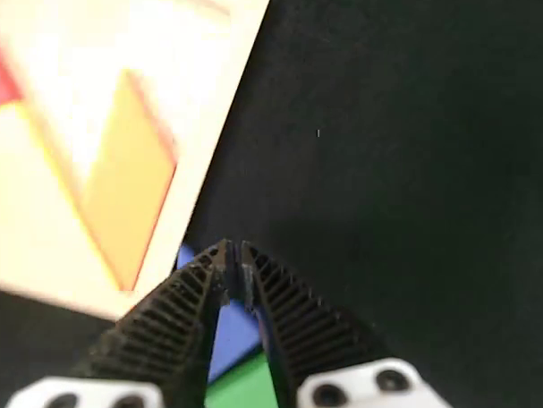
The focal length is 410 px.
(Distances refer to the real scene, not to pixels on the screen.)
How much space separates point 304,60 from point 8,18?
0.313 feet

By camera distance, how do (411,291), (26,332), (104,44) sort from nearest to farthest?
1. (104,44)
2. (26,332)
3. (411,291)

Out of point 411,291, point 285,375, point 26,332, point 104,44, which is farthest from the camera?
point 411,291

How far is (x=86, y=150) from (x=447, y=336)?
0.171m

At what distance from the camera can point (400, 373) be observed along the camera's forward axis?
0.079 metres

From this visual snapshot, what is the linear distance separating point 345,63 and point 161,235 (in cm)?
9.3

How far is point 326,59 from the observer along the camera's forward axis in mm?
146

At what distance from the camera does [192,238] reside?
0.156 metres

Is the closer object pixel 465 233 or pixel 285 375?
pixel 285 375

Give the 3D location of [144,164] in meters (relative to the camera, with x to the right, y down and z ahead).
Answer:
(-0.045, -0.014, 0.143)

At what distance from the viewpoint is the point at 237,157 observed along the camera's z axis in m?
0.150

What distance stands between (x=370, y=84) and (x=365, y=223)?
0.054 meters

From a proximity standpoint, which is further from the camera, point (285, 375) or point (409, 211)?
point (409, 211)

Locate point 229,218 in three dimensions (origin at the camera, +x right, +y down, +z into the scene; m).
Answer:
(-0.016, 0.006, 0.156)

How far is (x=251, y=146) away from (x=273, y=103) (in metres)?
0.017

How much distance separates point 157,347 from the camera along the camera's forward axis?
0.285ft

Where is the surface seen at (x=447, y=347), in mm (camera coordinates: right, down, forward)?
(81, 66, 190)

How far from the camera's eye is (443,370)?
19.3 cm

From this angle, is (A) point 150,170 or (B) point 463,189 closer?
(A) point 150,170

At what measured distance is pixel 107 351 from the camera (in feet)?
0.279

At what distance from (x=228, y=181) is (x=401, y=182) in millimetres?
69

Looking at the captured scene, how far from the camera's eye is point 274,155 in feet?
0.498

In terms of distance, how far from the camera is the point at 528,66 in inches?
6.28
